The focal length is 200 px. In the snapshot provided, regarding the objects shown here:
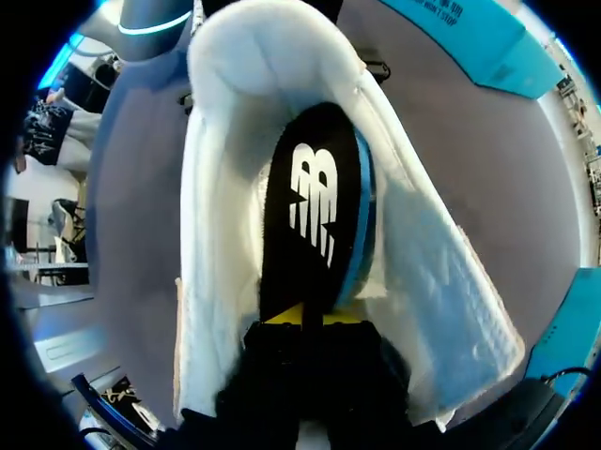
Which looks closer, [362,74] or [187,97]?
[362,74]

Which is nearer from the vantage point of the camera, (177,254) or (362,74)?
(362,74)

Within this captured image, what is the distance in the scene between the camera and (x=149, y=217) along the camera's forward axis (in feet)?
0.483

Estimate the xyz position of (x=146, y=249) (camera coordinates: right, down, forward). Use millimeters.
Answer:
(-169, 19, 145)

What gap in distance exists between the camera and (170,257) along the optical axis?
143 mm

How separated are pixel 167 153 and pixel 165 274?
0.397 feet

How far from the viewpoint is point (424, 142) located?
13.9 cm

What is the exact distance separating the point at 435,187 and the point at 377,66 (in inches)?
4.04

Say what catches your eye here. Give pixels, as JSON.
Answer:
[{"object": "tilted insole", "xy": [315, 206]}]

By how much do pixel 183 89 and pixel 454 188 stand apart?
31.5 cm

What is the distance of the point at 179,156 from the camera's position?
5.87 inches

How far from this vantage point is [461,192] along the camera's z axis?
0.135 metres

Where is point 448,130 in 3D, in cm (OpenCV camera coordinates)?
(12.8, -9.5, 13.8)

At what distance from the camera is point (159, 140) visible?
0.153 m

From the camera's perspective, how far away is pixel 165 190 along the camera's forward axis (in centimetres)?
14.8

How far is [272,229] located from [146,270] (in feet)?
0.499

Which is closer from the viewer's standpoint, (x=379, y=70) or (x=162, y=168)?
(x=379, y=70)

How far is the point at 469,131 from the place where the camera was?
137 millimetres
